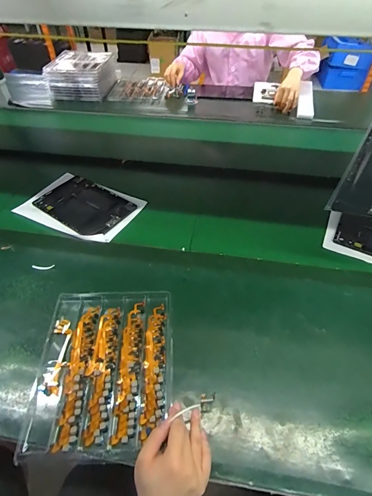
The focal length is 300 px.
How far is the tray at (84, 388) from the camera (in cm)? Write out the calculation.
Endpoints: (92, 292), (91, 461)
Real size ≈ 28.8 cm
Apparent size = √((92 - 91)² + (461 - 292)²) = 169 px
Distance = focal length · real size / apparent size = 300 · 28.8 / 169 = 51.1 cm
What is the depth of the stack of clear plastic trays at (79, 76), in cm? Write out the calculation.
Endpoints: (43, 76), (116, 76)
Real size ≈ 30.0 cm
Apparent size = 116 - 43 = 73 px
Distance = focal length · real size / apparent size = 300 · 30.0 / 73 = 123.3 cm
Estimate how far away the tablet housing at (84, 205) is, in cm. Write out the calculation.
Endpoints: (32, 202), (136, 207)
Real size ≈ 26.8 cm
Apparent size = √((136 - 32)² + (207 - 202)²) = 104 px
Distance = focal length · real size / apparent size = 300 · 26.8 / 104 = 77.3 cm
